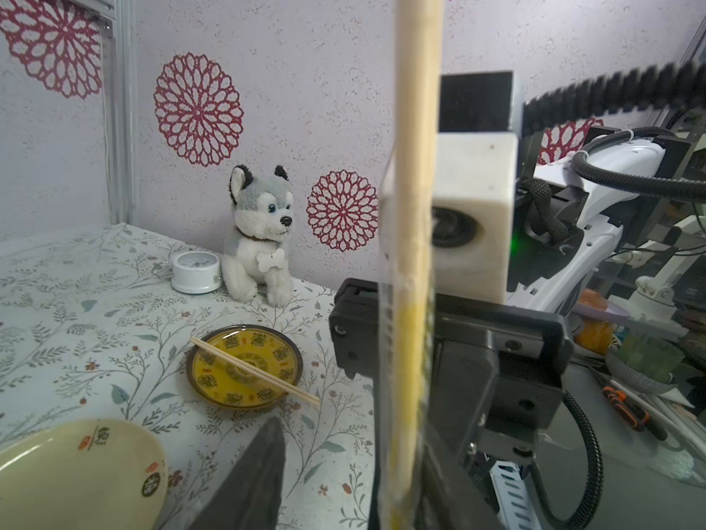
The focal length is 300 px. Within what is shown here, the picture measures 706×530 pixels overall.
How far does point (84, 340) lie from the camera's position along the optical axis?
392 mm

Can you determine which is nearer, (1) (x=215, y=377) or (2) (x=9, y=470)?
(2) (x=9, y=470)

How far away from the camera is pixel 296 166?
0.67 m

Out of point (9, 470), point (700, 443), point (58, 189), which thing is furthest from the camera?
point (58, 189)

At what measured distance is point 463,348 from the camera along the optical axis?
0.363 ft

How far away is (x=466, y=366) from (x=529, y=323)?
34mm

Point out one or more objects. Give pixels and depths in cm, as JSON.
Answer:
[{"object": "yellow plate", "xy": [205, 368], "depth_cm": 40.6}, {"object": "chopsticks", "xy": [253, 371], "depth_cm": 39.8}]

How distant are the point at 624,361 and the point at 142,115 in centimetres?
117.8

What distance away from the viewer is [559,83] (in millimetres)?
531

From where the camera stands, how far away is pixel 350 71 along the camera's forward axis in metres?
0.58

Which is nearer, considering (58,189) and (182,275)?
(182,275)

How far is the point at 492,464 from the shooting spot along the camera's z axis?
366 millimetres

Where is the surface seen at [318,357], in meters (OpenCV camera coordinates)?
(-0.058, 0.142, 0.487)

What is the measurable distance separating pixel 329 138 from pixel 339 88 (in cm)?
9.1

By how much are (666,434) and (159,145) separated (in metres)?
1.16

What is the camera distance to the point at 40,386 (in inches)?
12.63

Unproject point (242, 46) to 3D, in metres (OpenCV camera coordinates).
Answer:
(-0.229, -0.423, 0.609)

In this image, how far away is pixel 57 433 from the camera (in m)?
0.28
